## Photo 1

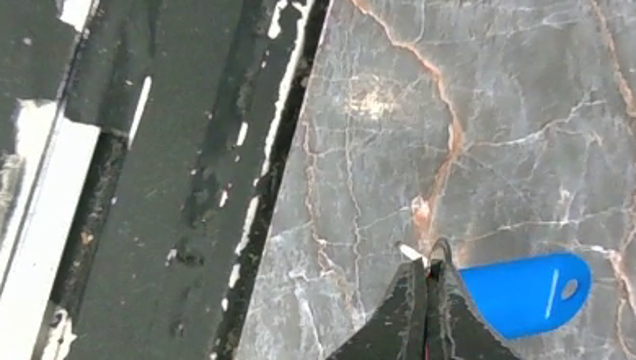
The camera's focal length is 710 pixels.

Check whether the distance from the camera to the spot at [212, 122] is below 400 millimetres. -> Yes
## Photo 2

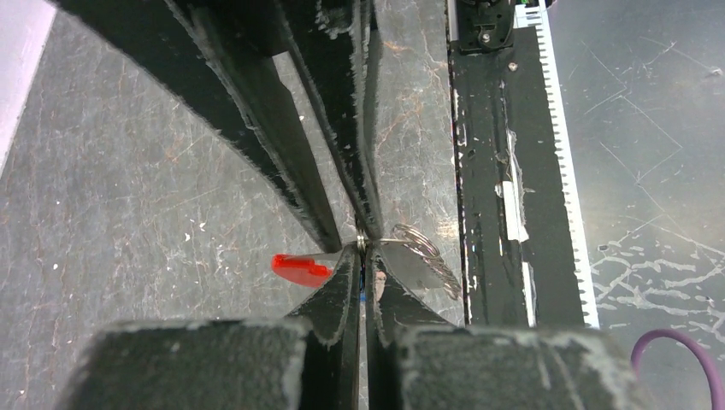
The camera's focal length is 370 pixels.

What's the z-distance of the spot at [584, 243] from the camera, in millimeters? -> Approximately 393 millimetres
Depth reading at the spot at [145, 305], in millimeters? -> Approximately 467 millimetres
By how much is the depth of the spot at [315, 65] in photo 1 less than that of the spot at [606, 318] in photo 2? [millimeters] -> 149 millimetres
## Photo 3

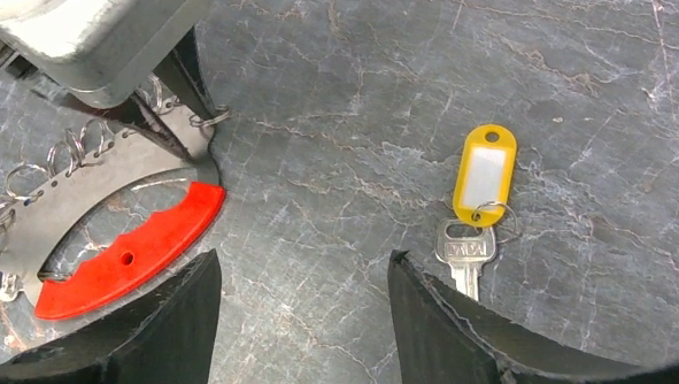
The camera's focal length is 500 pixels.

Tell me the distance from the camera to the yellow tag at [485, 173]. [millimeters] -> Approximately 218 millimetres
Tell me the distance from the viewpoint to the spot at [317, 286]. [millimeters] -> Approximately 224 millimetres
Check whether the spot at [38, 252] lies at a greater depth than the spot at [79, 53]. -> Yes
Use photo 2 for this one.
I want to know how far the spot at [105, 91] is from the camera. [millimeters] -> Approximately 596 millimetres
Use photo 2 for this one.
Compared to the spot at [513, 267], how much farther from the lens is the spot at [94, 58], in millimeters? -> Approximately 223 millimetres
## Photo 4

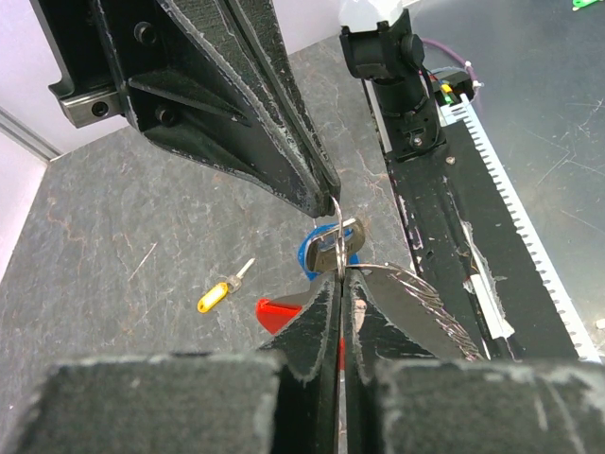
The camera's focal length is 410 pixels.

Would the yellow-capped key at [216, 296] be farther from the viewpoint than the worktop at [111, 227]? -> No
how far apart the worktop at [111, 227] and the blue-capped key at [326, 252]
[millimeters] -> Approximately 666 millimetres
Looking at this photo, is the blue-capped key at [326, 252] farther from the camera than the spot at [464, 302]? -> No
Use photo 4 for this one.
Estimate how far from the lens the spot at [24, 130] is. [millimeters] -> Approximately 933 millimetres
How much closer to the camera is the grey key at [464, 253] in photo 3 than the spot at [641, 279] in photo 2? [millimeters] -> 161 millimetres
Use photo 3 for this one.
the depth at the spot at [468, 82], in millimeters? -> Approximately 240 millimetres
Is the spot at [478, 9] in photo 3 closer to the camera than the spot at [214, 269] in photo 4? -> Yes
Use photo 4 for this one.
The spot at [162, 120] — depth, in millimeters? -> Approximately 159 millimetres
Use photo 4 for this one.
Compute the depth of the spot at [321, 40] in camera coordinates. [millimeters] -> Approximately 767 millimetres
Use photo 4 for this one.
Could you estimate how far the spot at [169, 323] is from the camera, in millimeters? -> Approximately 556 millimetres
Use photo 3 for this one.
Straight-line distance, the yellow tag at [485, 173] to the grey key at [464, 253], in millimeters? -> Approximately 36 millimetres
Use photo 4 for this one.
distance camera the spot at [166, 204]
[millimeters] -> Approximately 694 millimetres
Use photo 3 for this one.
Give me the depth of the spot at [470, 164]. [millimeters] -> Approximately 221 millimetres
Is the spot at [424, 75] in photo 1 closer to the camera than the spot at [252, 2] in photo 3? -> Yes
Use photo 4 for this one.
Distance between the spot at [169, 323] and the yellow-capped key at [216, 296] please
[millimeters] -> Approximately 75 millimetres
